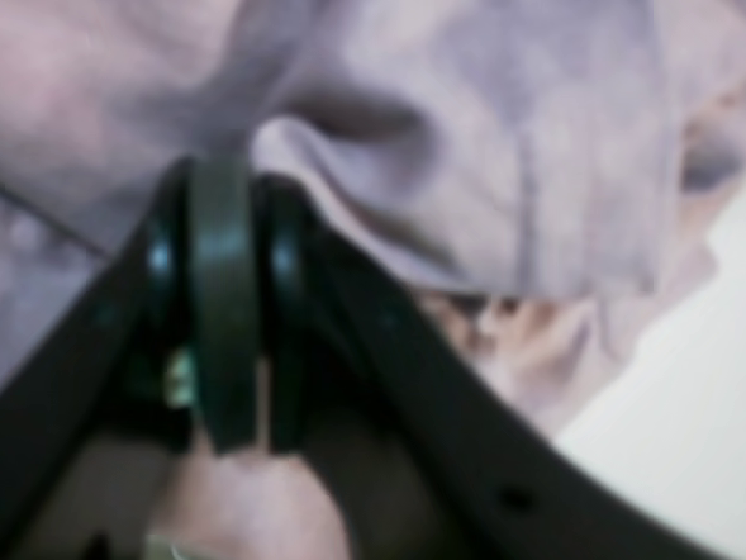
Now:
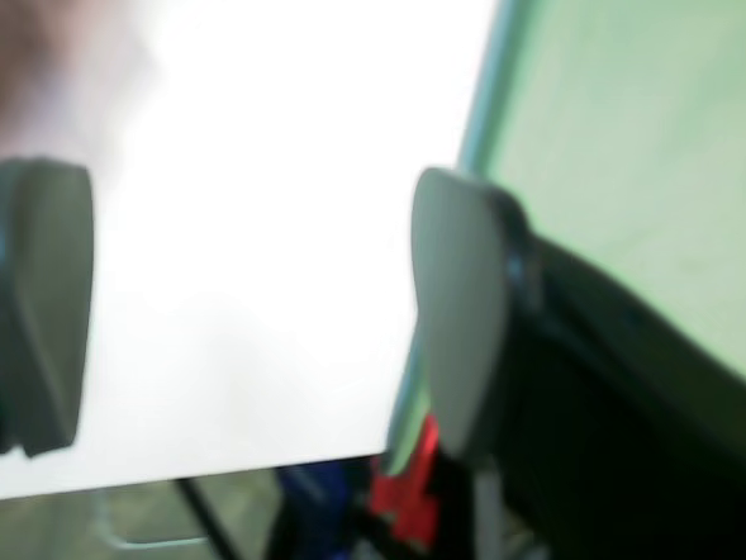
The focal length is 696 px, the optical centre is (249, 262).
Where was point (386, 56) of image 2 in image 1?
out of view
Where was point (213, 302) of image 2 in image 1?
[649, 389]
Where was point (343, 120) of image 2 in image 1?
out of view
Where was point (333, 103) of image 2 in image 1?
out of view
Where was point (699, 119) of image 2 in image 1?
out of view
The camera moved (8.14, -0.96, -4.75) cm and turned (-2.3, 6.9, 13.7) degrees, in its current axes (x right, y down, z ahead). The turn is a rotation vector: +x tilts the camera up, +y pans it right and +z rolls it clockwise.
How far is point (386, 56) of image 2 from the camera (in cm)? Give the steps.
Same point in image 1: out of view, so can't triangulate
Estimated depth ≈ 20.4 cm
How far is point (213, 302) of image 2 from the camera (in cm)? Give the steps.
Same point in image 1: (649, 389)
Lens distortion: small
Without the rotation = (649, 389) rotated by (2.3, -6.9, -13.7) degrees = (558, 272)
Shift in x = 558 - 213 = 345 px
Pixels from centre = 558 - 249 = 309 px
Depth = (focal length · move right - pixels from centre · move ahead) / shift = (696 · 8.14 - 309 · (-4.75)) / 345 = (5665.44 - (-1467.75)) / 345 = 7133.19 / 345 = 20.7 cm
